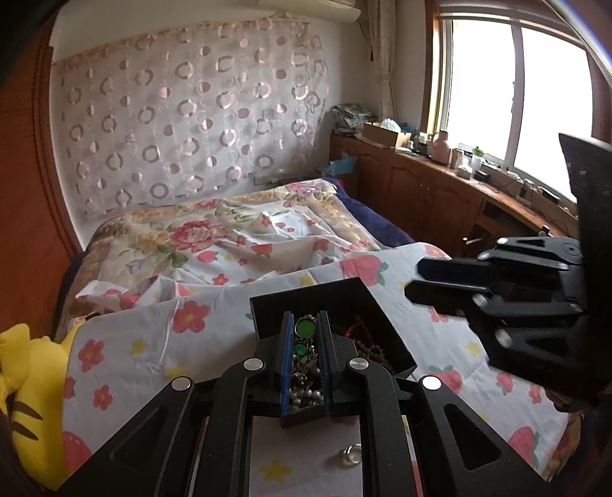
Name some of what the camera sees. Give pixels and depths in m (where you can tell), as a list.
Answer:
- yellow plush toy (26, 382)
- wooden cabinet (428, 190): 1.295 m
- green-stone necklace (304, 327)
- floral quilt (214, 229): 0.974 m
- ring (350, 455)
- black open jewelry box (323, 296): 0.262 m

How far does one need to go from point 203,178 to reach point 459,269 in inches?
78.11

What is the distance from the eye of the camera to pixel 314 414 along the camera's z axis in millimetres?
169

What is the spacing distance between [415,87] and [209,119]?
169.2 cm

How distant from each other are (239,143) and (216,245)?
4.068 ft

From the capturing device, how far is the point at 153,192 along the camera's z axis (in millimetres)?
1570

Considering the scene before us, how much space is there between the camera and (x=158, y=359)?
0.22m

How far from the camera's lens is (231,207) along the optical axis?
1.14 meters

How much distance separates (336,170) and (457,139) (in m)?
1.05

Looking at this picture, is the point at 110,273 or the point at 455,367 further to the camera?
the point at 110,273

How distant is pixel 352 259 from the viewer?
388 mm

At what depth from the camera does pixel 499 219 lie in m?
0.95

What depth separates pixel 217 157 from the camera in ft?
5.55

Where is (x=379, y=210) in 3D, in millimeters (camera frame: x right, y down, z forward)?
(577, -389, 1749)

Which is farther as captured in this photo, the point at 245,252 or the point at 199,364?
the point at 245,252

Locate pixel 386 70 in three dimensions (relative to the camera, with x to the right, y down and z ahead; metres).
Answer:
(0.691, -1.631, 1.442)

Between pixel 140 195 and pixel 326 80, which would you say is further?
pixel 326 80

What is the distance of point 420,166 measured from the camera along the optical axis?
1.29m
